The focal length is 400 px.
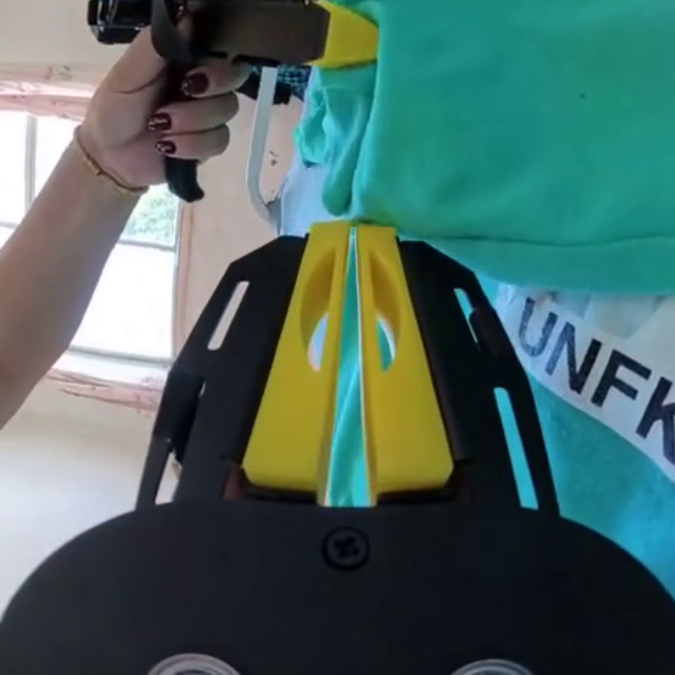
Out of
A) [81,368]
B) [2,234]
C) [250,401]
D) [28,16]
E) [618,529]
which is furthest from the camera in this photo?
[81,368]

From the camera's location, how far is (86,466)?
344.5 centimetres

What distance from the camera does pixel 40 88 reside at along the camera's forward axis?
2158 millimetres

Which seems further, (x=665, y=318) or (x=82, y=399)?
(x=82, y=399)

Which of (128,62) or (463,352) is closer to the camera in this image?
(463,352)

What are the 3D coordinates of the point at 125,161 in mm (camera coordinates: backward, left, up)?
(-203, 128, 97)

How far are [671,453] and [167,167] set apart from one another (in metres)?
0.264

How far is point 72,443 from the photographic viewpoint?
11.558 ft

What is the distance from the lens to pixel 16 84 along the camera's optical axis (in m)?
2.067

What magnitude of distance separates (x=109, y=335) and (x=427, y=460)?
4.204 metres

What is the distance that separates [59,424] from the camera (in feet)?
11.730

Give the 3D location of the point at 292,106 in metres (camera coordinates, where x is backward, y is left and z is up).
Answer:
(-2.494, 0.335, 1.597)

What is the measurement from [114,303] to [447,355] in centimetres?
399.2

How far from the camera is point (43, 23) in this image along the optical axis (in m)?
1.899

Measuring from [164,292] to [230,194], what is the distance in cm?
111.7

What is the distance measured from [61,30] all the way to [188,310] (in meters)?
2.585

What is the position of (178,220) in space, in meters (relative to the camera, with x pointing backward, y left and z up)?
(-3.097, 1.335, 0.924)

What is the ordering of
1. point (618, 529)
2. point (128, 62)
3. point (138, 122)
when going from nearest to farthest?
point (618, 529), point (128, 62), point (138, 122)

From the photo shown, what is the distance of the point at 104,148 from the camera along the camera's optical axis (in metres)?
0.196

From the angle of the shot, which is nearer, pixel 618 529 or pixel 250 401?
pixel 250 401

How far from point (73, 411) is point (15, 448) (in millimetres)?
746

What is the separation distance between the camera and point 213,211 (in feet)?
10.219

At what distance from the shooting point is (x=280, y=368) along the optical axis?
0.081 metres
